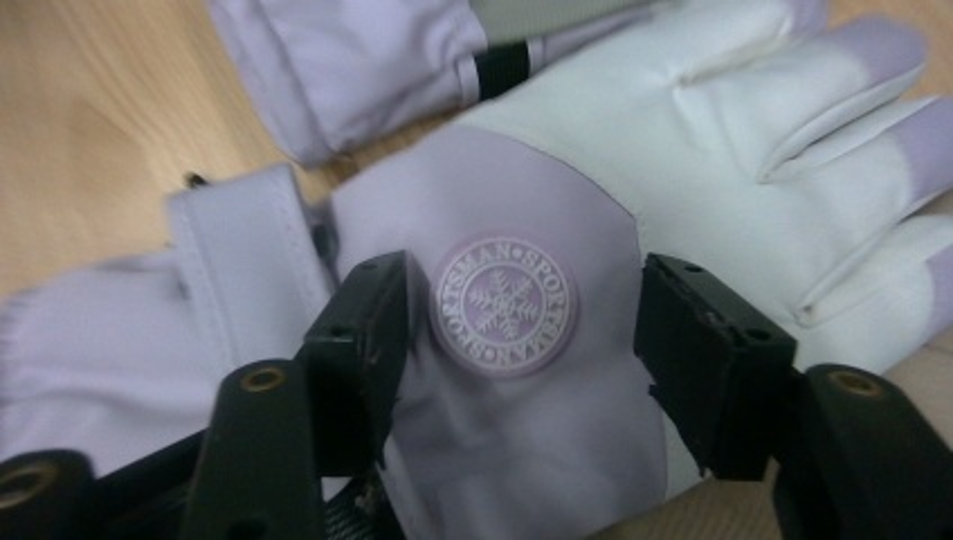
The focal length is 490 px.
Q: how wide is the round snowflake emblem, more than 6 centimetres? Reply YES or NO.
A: NO.
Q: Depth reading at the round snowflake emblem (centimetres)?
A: About 9 centimetres from the camera.
